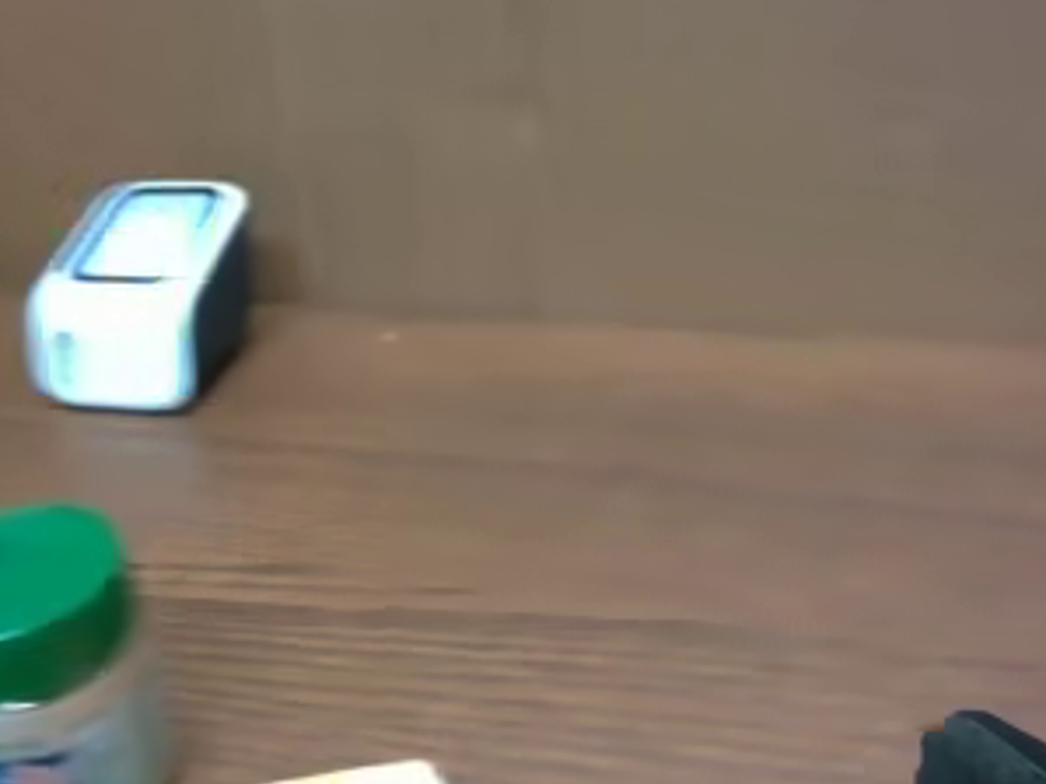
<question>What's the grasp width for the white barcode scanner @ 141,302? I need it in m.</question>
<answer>I'd put it at 0.117m.</answer>
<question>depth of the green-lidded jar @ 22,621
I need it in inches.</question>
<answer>Close to 11.8in.</answer>
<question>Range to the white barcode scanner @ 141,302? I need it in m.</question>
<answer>Roughly 0.572m from the viewpoint.</answer>
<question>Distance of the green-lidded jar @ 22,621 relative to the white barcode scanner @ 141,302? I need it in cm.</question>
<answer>I'd say 28.9cm.</answer>
